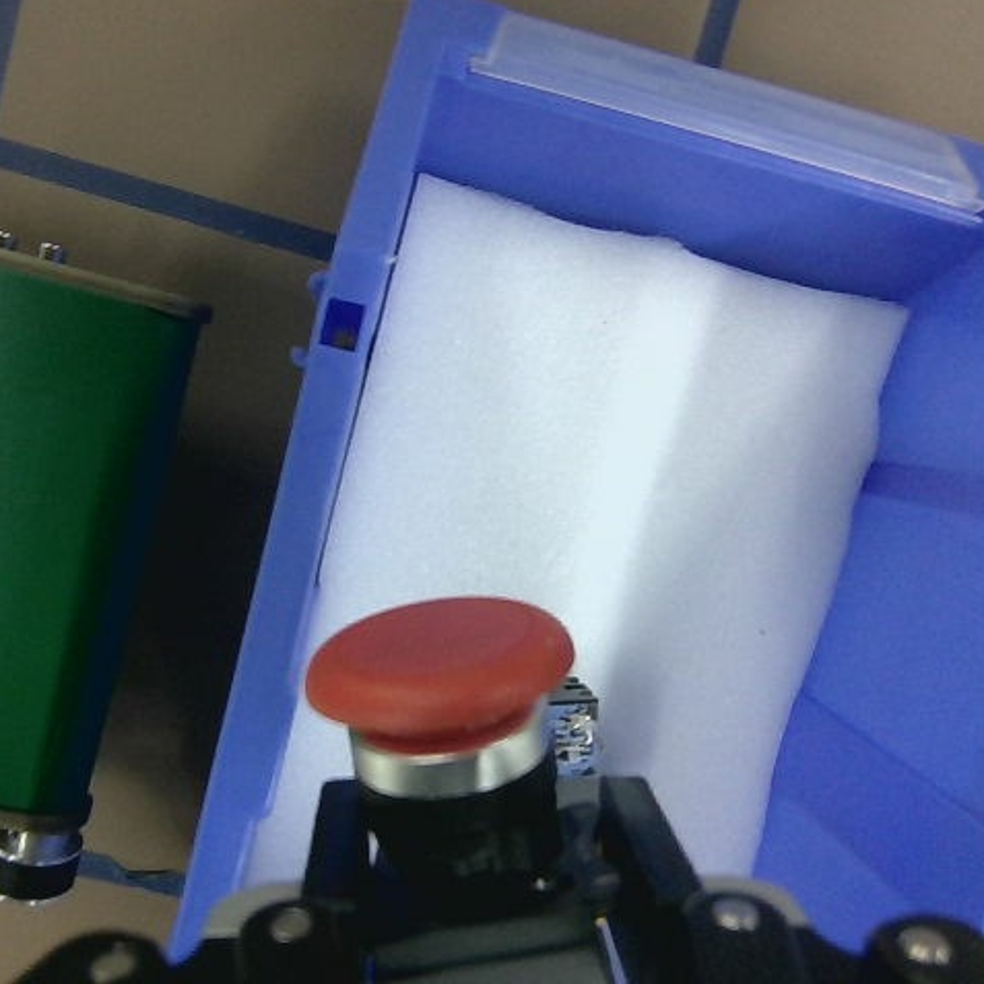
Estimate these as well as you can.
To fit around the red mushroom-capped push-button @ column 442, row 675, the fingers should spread 41 millimeters.
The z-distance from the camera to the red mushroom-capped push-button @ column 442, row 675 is 143 millimeters.
